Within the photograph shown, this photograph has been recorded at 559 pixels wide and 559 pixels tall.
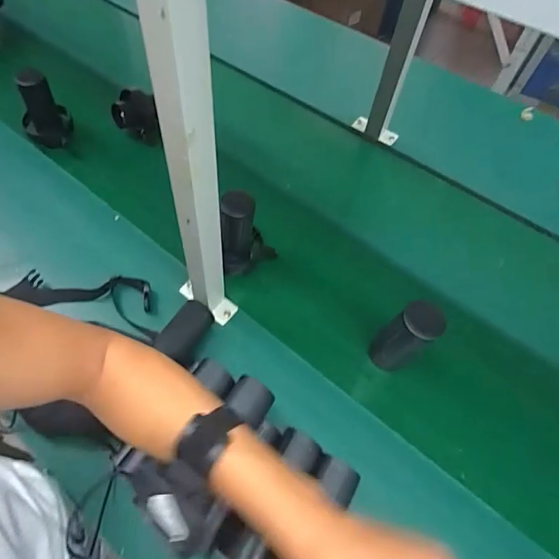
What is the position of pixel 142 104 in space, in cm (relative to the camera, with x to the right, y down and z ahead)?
(-29.2, -37.5, 86.1)

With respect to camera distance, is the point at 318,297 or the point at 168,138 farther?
the point at 318,297

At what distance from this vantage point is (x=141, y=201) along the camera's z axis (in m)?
0.823

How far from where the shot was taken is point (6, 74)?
1.009m

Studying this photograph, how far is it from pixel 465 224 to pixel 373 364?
1.382ft

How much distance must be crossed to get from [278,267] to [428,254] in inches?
13.93

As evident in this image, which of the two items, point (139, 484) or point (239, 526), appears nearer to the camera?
point (139, 484)

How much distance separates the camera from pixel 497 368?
0.751 metres

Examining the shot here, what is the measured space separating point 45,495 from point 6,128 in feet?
2.516

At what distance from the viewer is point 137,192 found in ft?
2.737

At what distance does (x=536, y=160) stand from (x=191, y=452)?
0.937 meters

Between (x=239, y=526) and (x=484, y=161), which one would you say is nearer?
(x=239, y=526)

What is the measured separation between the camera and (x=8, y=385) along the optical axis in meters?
0.295

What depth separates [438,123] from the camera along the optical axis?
99.6 centimetres

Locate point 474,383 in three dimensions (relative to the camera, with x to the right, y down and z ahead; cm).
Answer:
(30.7, 16.1, 74.5)

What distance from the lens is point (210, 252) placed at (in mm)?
567

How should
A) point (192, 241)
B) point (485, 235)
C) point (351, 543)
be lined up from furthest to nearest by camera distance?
point (485, 235), point (192, 241), point (351, 543)

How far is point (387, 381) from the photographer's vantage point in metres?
0.724

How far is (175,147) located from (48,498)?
0.408m

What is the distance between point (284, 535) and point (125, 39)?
1420 millimetres

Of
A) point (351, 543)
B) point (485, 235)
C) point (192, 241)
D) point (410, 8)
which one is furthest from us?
point (485, 235)

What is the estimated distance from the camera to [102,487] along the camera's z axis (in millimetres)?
598

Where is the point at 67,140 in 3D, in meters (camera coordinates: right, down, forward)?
(-0.452, -0.297, 0.857)
